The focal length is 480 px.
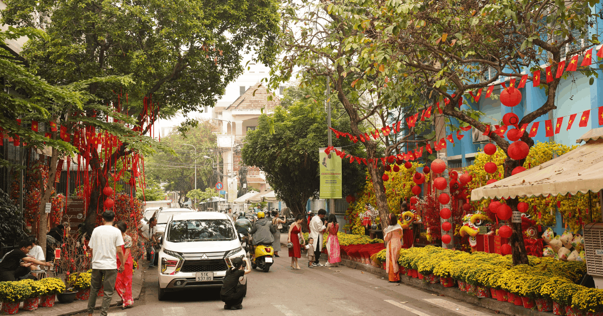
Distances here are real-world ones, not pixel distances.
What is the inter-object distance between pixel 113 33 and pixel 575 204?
12039mm

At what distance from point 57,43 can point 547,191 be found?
1140 centimetres

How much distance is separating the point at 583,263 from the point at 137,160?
11.9 meters

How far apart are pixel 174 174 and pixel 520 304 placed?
5943 cm

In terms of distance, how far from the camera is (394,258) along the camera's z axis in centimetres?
1220

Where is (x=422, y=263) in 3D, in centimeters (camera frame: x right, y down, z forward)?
(279, 242, 1109)

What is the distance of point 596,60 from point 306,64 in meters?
7.95

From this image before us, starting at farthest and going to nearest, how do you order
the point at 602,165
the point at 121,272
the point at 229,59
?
the point at 229,59 → the point at 121,272 → the point at 602,165

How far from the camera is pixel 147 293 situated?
448 inches

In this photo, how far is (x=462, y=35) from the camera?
10.2 m

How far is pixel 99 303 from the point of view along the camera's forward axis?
963cm

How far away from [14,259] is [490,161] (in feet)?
40.0

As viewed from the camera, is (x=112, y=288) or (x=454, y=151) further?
(x=454, y=151)

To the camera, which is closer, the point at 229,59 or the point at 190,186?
the point at 229,59

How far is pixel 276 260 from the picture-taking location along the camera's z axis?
18344 millimetres

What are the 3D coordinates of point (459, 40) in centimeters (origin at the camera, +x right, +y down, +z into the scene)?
(329, -246, 1009)

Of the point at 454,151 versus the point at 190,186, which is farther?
the point at 190,186

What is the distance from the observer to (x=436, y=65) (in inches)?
501

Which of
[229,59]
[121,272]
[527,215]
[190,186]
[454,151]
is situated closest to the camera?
[121,272]

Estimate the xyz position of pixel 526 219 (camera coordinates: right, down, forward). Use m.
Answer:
(5.73, 1.56, 12.31)

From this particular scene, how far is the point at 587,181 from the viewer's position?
714cm

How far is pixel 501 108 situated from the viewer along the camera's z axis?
1742cm

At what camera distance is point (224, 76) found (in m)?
16.2
